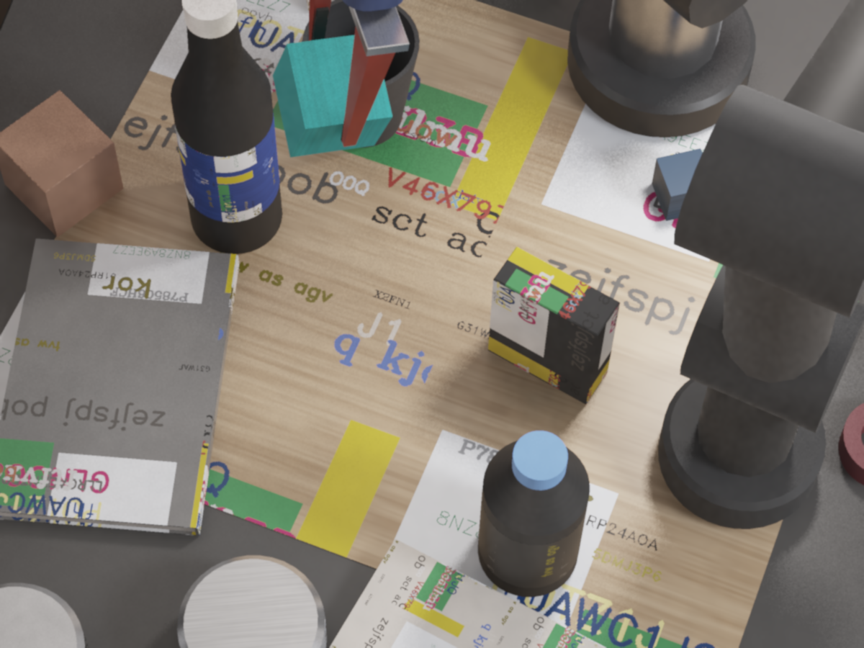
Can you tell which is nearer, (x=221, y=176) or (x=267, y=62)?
(x=221, y=176)

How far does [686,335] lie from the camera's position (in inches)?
54.32

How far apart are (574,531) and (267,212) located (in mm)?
303

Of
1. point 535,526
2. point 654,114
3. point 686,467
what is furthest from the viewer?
point 654,114

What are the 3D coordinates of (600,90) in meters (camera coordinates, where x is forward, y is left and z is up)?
(1.431, -0.111, 0.154)

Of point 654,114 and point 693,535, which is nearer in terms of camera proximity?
point 693,535

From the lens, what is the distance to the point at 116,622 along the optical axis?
4.213ft

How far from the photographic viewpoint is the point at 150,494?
131.0cm

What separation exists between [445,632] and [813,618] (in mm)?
220

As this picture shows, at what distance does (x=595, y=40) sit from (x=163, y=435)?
0.393 metres

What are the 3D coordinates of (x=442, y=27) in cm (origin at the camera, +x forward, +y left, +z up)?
(149.3, -0.7, 20.4)

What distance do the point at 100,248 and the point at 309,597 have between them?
0.284 metres

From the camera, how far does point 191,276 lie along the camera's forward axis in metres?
1.382

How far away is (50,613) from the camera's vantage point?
124.9 centimetres

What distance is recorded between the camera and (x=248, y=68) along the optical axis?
126.9 cm

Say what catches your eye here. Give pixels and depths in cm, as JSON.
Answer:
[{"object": "block", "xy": [59, 163], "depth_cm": 137.1}]

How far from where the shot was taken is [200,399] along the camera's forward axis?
4.398ft

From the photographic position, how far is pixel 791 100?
3.117ft
